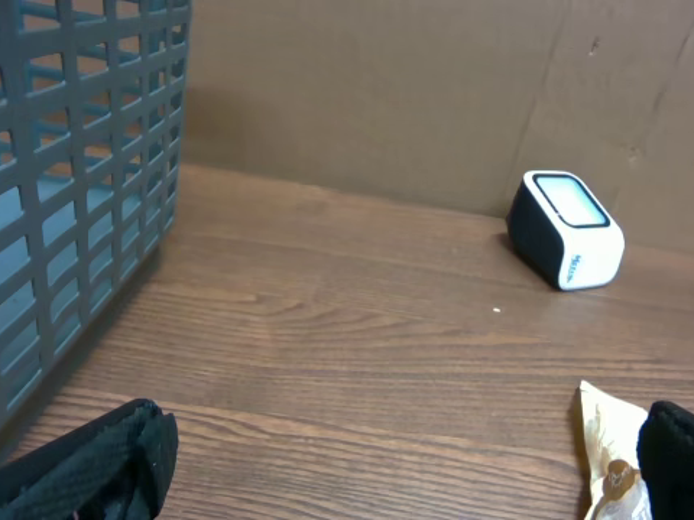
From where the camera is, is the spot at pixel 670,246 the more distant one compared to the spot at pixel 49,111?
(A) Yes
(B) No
(A) Yes
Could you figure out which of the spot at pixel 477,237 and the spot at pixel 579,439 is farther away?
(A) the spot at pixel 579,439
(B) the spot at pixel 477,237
(B) the spot at pixel 477,237
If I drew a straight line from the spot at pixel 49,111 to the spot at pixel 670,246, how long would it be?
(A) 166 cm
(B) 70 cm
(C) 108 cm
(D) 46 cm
(B) 70 cm
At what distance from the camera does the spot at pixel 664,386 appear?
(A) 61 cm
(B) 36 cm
(B) 36 cm
